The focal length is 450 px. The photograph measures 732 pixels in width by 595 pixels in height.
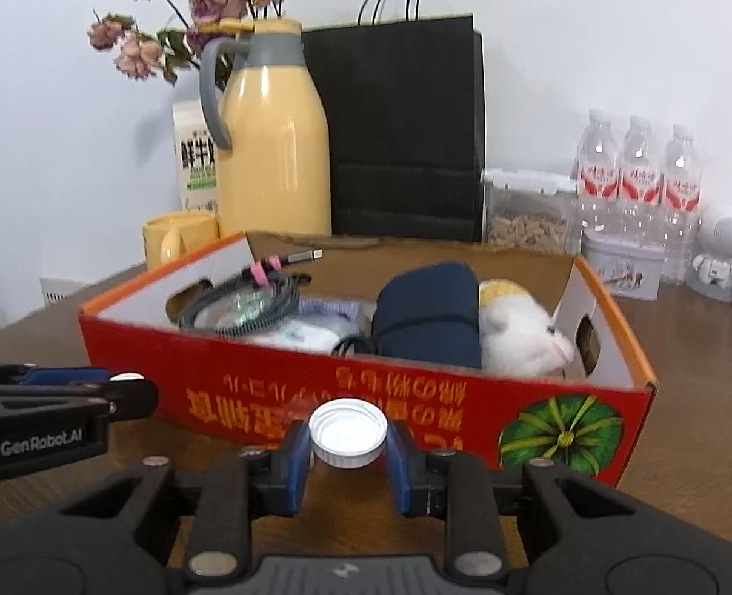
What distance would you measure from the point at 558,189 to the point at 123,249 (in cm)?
91.4

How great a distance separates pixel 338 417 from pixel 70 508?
100 mm

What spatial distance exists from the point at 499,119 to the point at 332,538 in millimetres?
591

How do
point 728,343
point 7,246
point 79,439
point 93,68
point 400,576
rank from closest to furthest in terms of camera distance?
point 400,576
point 79,439
point 728,343
point 93,68
point 7,246

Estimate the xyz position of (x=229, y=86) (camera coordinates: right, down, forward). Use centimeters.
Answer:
(-15.3, -24.5, 46.2)

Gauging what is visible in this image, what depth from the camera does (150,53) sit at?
0.510 meters

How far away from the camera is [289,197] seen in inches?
19.35

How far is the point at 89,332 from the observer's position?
0.808 feet

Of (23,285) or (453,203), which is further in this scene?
(23,285)

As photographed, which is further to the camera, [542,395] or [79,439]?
[542,395]

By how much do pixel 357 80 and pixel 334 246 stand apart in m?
0.273

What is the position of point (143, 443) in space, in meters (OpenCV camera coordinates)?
(-0.133, 0.086, 0.236)

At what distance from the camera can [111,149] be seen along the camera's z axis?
863mm

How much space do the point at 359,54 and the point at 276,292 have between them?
397 mm

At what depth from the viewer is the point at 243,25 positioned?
1.391ft

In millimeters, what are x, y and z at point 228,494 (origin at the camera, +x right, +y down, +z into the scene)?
(-25, 36, 74)

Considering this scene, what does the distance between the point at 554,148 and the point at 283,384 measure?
1.788 ft

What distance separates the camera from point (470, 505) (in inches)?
2.85

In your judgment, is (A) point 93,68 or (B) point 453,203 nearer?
(B) point 453,203

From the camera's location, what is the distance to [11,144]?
100.0 centimetres

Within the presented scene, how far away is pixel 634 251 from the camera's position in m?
0.467

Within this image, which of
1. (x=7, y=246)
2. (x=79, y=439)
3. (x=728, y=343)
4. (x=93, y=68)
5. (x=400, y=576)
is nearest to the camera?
(x=400, y=576)

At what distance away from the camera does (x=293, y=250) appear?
0.439 metres
